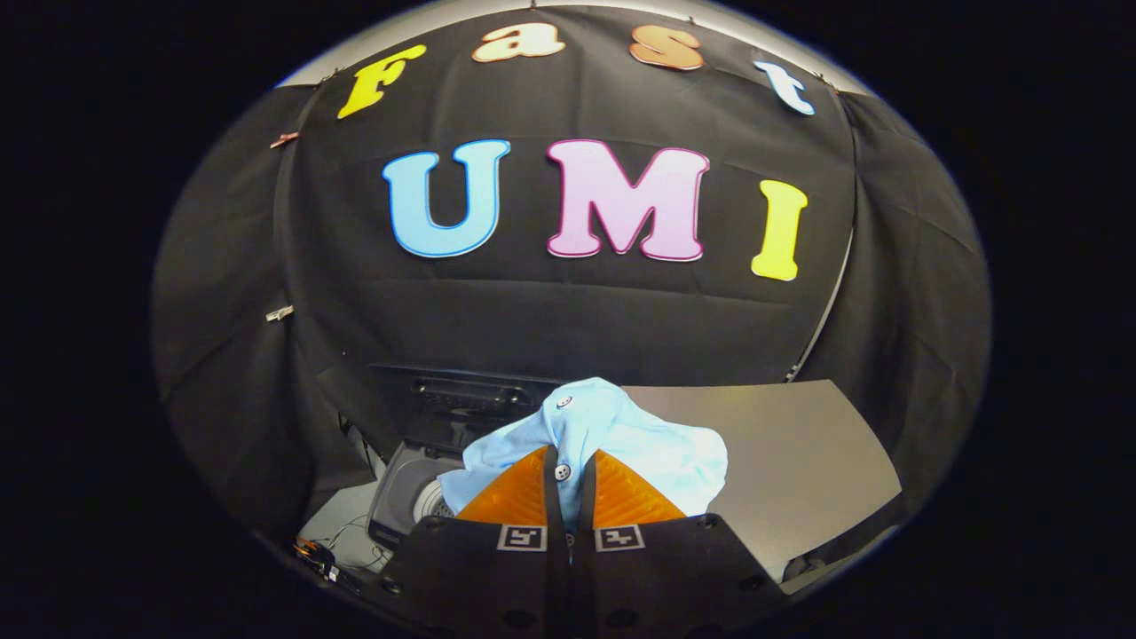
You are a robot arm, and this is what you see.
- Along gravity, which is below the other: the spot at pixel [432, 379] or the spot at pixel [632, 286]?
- The spot at pixel [432, 379]
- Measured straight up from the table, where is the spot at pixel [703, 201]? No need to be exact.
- 28cm
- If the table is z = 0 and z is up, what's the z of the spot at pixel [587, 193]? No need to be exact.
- 28cm
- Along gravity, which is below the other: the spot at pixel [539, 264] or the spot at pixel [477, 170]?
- The spot at pixel [539, 264]
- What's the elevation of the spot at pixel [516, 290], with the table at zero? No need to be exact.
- 3cm
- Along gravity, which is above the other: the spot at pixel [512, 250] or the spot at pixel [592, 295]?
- The spot at pixel [512, 250]
